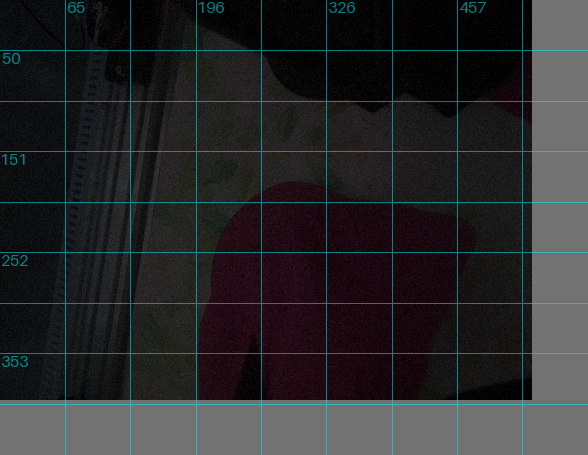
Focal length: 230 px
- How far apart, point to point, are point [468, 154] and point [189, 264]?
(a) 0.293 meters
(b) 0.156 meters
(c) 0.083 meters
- a
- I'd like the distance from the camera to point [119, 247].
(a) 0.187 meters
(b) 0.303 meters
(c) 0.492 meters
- b
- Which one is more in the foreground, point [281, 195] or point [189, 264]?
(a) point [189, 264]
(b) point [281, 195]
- b
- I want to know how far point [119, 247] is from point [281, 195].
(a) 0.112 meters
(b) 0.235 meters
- b
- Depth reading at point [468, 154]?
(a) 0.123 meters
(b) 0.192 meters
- b
